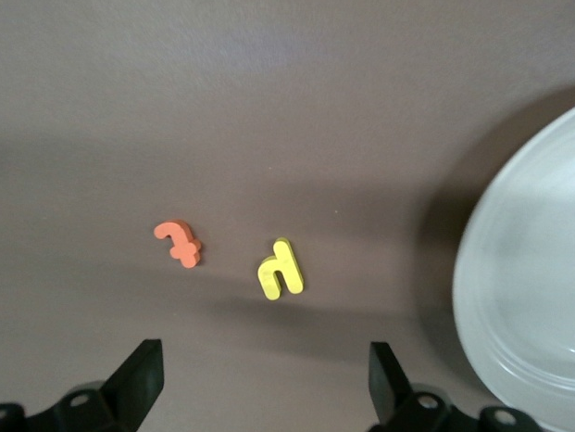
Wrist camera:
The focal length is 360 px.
- What distance separates the beige plate at (527,302) from the camera?
a) 11.8 cm b) 20.0 cm
- b
- Tell me how far into the scene the surface at (61,229) sits, measured from the camera.
a) 12.5 cm b) 22.3 cm
- b
- Work out how far the surface at (421,364) is from the camera's viewpoint.
a) 22.1 cm b) 13.5 cm c) 36.1 cm
- a
- Would you say the surface at (305,413) lies more than 17 cm from where the camera is?
a) Yes b) No
- a
- Could you check if the surface at (256,414) is closer to the camera than 34 cm?
a) No b) Yes
- b
- Report the depth value at the surface at (393,52).
a) 17.8 cm b) 37.1 cm c) 8.6 cm
- a
- Report the depth value at the surface at (406,43).
a) 17.7 cm b) 25.4 cm
- a
